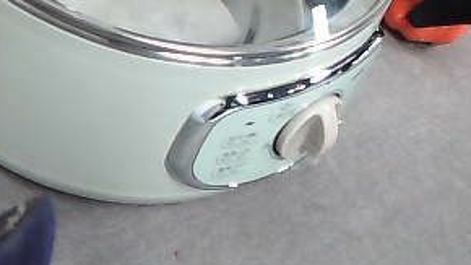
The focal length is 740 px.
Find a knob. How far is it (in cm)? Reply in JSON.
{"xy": [311, 130], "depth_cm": 34.5}
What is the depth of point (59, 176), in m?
0.341
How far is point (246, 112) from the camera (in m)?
0.312
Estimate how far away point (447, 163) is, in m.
0.483
